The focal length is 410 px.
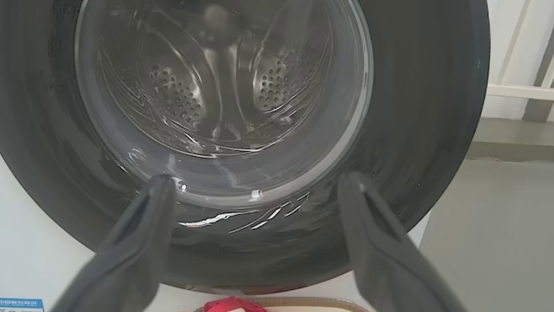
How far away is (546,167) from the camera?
1.572 m

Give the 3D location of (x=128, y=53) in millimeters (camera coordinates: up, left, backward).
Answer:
(118, 172, -467)

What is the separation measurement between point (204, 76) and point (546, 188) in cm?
136.3

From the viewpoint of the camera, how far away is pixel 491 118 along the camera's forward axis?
1.772 meters

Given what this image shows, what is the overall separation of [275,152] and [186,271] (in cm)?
18.5

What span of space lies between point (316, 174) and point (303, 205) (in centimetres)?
4.2

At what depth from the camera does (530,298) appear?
90.2 cm

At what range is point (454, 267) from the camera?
0.967 m

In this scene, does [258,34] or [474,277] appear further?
[474,277]

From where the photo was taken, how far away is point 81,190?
1.499ft

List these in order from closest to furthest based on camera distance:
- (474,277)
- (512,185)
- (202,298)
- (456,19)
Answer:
(456,19) < (202,298) < (474,277) < (512,185)

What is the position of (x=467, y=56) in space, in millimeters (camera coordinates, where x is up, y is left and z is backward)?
(93, -179, -392)

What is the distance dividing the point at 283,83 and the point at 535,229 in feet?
3.310

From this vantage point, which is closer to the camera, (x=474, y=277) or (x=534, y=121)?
(x=474, y=277)

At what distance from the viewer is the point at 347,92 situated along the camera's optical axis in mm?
482

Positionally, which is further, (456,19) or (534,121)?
(534,121)

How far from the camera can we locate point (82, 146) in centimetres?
44.9

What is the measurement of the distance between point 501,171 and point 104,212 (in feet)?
4.702

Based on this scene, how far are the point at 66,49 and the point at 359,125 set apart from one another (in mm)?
334

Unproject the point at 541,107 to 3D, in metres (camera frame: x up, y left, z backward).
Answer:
(0.211, -1.159, -1.830)

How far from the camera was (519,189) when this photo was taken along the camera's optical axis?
4.542 ft

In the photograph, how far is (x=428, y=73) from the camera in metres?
0.425

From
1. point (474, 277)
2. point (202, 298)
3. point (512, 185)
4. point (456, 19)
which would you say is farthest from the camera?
point (512, 185)
